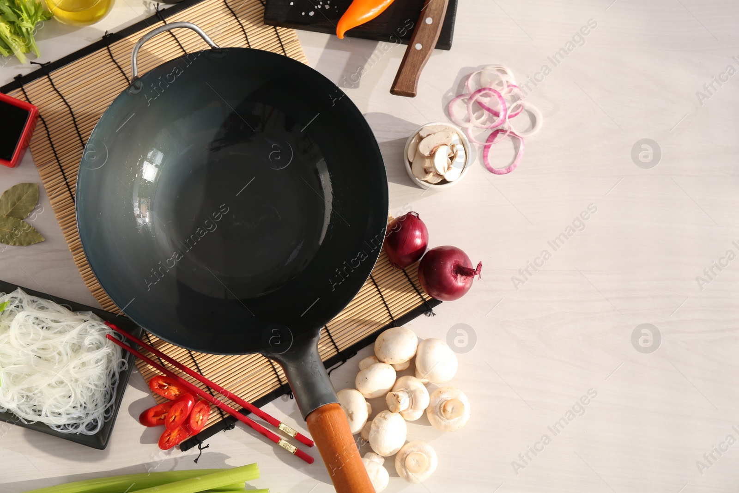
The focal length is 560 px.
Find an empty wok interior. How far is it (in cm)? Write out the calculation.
Location: (232, 199)
Endpoints: (81, 234), (380, 166)
Apparent size = sqrt((380 - 81)^2 + (234 - 166)^2) = 307 px
Physical size: about 29.3 cm
Distance = focal length * physical size / apparent size = 560 * 29.3 / 307 = 53.4 cm
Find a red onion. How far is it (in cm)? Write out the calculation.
Location: (446, 273)
Endpoints: (418, 273), (479, 273)
Apparent size = 479 - 418 = 61 px
Physical size: about 6.1 cm
Distance = focal length * physical size / apparent size = 560 * 6.1 / 61 = 56.0 cm
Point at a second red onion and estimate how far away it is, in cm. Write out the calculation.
Location: (406, 240)
Endpoints: (397, 268), (414, 212)
Apparent size = sqrt((414 - 397)^2 + (268 - 212)^2) = 59 px
Physical size: about 5.9 cm
Distance = focal length * physical size / apparent size = 560 * 5.9 / 59 = 56.0 cm
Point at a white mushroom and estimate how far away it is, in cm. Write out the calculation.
Location: (434, 362)
Endpoints: (429, 338), (439, 383)
Apparent size = sqrt((439 - 429)^2 + (383 - 338)^2) = 46 px
Physical size: about 4.7 cm
Distance = focal length * physical size / apparent size = 560 * 4.7 / 46 = 57.2 cm
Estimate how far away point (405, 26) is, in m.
0.604
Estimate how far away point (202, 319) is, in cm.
52.7
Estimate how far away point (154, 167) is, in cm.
53.7
